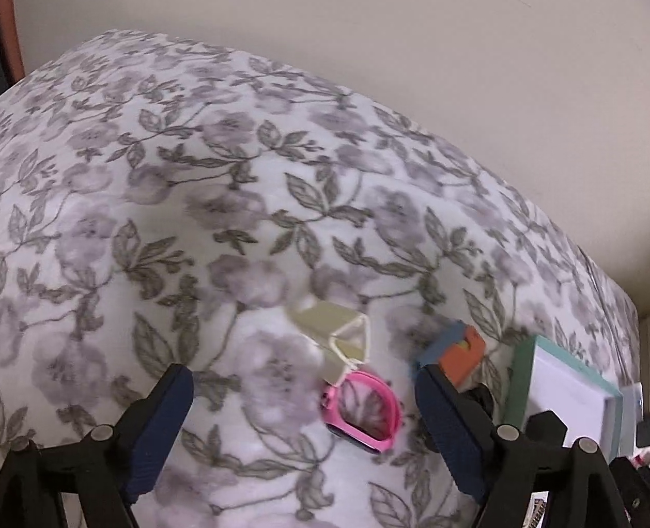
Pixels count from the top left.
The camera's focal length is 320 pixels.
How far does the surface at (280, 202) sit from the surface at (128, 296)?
Approximately 15.8 centimetres.
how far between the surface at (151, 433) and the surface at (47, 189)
32.1 centimetres or so.
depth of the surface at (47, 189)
I'd say 23.3 centimetres.
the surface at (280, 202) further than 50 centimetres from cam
nope
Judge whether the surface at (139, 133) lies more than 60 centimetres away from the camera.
nope
